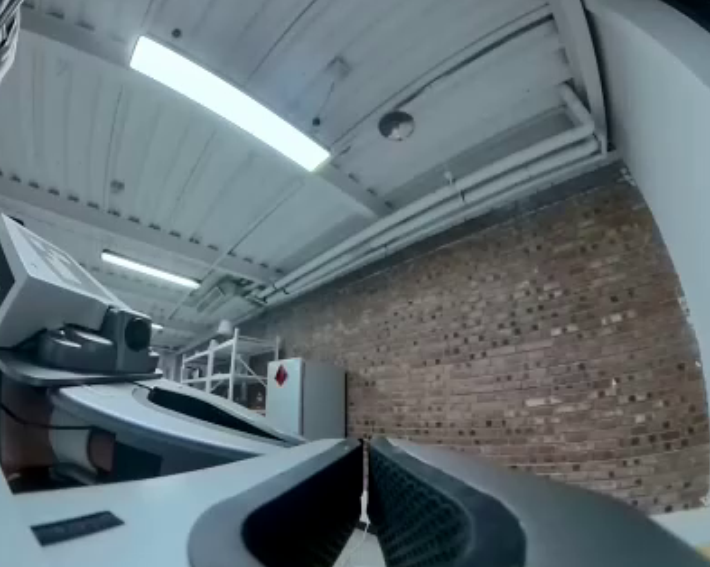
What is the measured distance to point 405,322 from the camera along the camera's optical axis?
2.280 m

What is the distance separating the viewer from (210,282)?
3685mm

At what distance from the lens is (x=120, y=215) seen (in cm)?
232.2

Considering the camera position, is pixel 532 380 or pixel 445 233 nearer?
pixel 532 380

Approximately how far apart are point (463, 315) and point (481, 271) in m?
0.351

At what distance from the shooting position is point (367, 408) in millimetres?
2277

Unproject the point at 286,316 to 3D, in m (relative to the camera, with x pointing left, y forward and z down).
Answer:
(0.930, 3.624, 0.446)

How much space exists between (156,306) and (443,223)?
4958 millimetres

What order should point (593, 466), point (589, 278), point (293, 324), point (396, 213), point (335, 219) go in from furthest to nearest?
1. point (293, 324)
2. point (335, 219)
3. point (396, 213)
4. point (589, 278)
5. point (593, 466)

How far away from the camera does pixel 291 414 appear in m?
2.079

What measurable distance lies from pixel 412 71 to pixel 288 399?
251.3cm

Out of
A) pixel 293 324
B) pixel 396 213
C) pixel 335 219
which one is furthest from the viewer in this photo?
pixel 293 324

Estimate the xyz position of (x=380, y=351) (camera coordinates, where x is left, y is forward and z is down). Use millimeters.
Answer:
(-224, 2378, 603)

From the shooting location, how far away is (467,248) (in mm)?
2065

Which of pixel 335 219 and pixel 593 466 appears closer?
pixel 593 466

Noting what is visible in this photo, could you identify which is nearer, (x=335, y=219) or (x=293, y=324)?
(x=335, y=219)

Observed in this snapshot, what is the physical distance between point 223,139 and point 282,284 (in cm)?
170.0

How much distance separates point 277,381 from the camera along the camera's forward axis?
229.8 centimetres

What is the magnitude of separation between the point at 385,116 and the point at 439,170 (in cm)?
95.3

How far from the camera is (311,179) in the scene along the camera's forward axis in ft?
6.426

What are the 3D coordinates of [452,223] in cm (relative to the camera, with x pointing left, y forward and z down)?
(-80.4, 218.1, -50.9)

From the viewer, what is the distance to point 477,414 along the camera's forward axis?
1.627m

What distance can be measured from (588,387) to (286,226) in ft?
9.185
